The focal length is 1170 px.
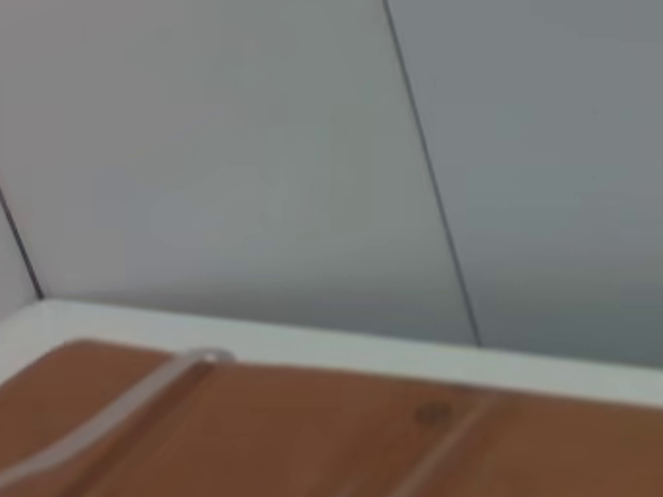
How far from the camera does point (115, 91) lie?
2.536 feet

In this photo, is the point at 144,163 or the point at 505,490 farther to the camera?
the point at 144,163

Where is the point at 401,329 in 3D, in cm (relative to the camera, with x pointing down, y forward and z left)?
(5.1, 74.5, -4.4)

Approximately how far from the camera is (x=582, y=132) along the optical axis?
61.8cm

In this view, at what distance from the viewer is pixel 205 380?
0.650 metres

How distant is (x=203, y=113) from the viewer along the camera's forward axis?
74.1 centimetres

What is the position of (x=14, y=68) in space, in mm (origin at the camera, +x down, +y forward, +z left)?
(-127, 811, 223)

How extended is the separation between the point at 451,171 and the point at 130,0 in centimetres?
23.3

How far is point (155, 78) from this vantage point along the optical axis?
749mm

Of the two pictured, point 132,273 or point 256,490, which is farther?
point 132,273

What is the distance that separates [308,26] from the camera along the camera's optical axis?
673 millimetres

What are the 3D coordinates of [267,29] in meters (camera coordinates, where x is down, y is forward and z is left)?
(-0.130, 0.688, 0.038)

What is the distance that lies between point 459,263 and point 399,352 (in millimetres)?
86

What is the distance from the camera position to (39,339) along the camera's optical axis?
32.79 inches

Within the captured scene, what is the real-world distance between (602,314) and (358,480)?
21.7cm

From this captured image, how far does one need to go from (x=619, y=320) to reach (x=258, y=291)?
0.245m

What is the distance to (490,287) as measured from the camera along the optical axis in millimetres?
698

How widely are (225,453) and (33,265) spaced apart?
1.289ft

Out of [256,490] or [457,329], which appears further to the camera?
[457,329]

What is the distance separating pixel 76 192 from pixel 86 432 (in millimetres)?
252

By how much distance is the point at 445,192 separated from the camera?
682 millimetres
